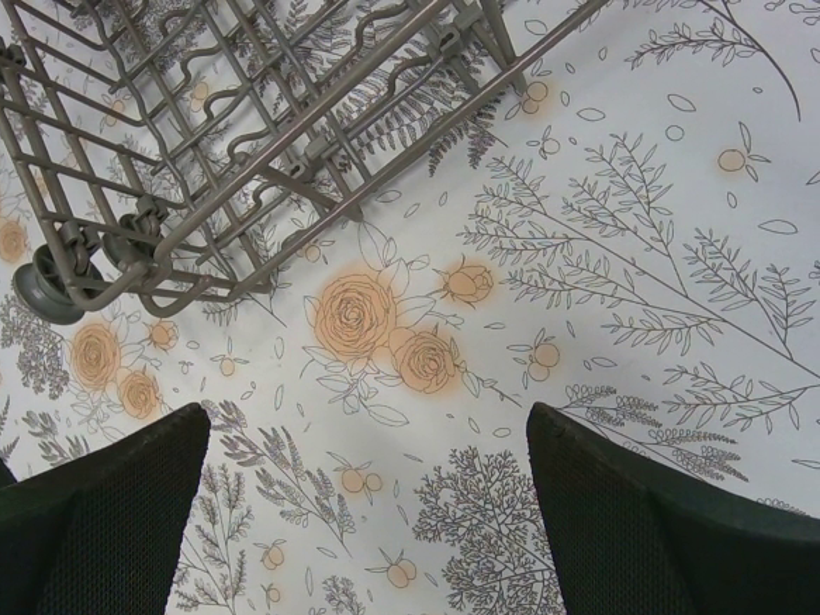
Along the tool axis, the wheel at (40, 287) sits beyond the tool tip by 7.0 cm.
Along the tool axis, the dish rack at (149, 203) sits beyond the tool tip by 13.8 cm.
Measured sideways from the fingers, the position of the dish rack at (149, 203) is 10.5 cm left.
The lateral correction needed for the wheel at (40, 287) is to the left.
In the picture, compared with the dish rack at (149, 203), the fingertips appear lower.
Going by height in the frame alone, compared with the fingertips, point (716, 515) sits lower.
